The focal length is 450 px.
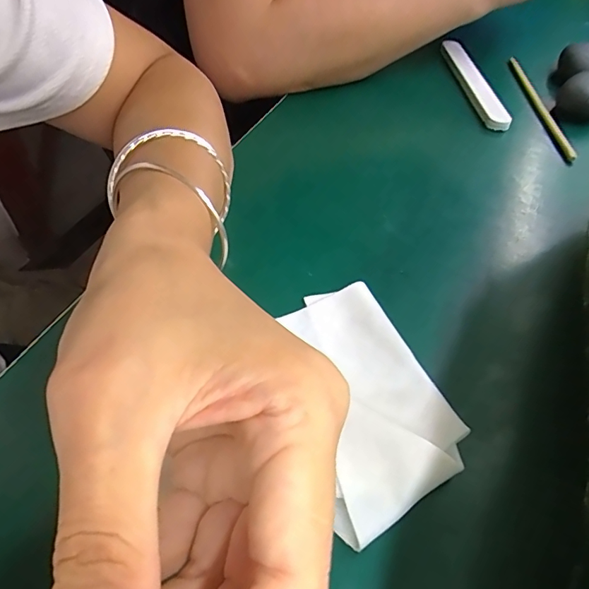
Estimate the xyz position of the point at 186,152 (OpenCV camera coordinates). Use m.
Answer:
(-0.053, -0.070, 0.223)

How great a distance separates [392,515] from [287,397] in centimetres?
8.3

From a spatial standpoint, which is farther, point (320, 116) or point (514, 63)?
point (514, 63)

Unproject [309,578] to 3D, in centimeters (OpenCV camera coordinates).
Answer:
(0.3, 5.7, 9.0)

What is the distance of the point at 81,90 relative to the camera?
24.9 centimetres

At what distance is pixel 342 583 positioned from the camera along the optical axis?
0.490 ft

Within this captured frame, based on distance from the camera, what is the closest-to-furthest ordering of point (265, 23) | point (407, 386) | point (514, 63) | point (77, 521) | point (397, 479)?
point (77, 521), point (397, 479), point (407, 386), point (265, 23), point (514, 63)

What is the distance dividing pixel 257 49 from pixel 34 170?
3.548 feet

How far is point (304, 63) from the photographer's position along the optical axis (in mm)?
368

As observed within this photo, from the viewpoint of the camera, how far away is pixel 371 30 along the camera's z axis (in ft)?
1.21

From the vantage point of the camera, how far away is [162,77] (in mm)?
273

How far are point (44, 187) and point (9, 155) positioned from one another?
0.11 m

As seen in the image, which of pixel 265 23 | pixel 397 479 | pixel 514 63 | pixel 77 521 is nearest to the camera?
pixel 77 521

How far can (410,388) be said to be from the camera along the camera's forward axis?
193 mm

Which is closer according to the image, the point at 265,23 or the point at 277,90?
the point at 265,23

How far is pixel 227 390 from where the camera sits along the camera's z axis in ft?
0.35

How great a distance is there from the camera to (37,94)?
0.776 ft

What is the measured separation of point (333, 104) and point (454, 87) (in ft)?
0.41

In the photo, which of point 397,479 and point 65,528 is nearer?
point 65,528

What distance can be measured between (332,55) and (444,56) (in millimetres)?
157

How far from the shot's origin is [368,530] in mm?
155

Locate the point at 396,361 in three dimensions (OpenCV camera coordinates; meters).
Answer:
(0.046, 0.030, 0.204)

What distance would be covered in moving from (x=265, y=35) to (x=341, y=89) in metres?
0.09
